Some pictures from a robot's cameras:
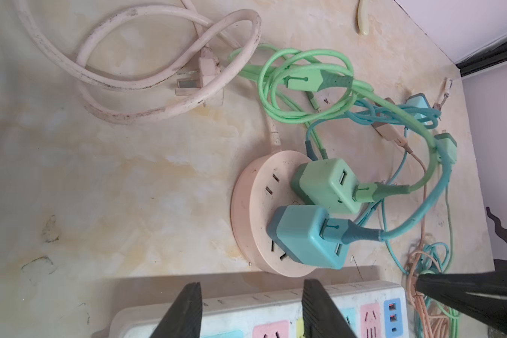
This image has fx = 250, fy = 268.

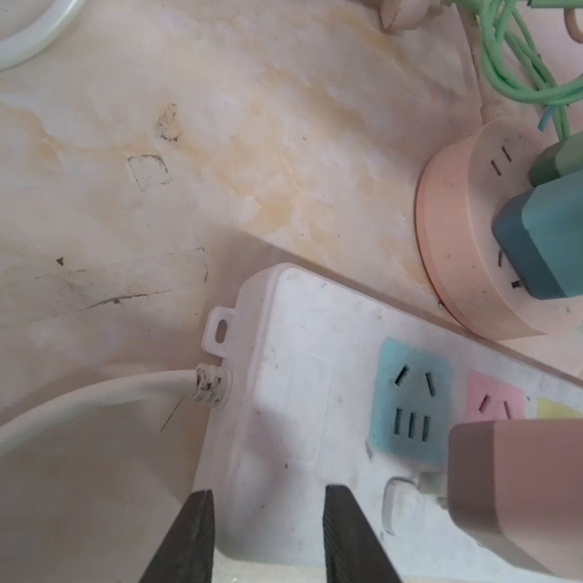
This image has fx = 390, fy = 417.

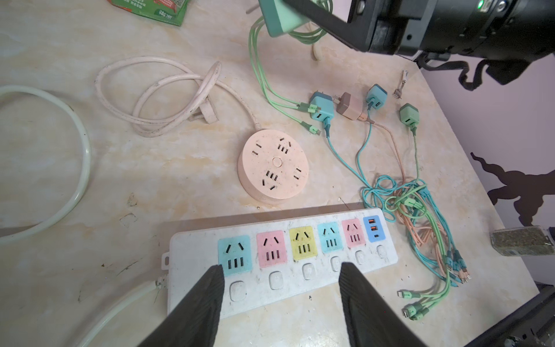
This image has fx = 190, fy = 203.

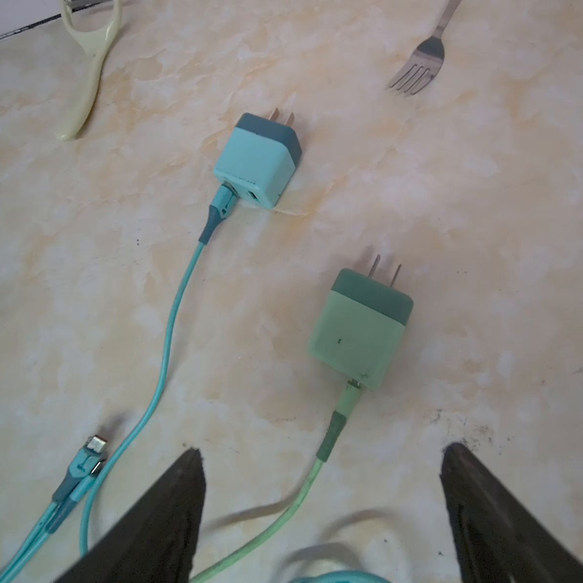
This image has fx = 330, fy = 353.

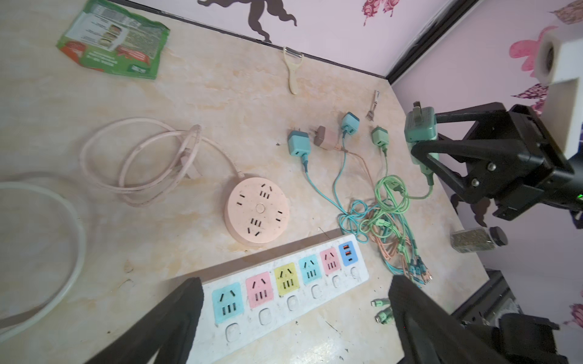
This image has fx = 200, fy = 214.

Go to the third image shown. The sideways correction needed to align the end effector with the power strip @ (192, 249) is 0.085 m to the left.
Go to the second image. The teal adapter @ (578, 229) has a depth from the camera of 0.144 m.
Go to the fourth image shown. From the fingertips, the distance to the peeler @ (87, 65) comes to 0.368 m.
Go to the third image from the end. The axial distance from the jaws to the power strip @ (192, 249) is 0.076 m.
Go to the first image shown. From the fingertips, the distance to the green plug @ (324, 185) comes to 0.116 m.
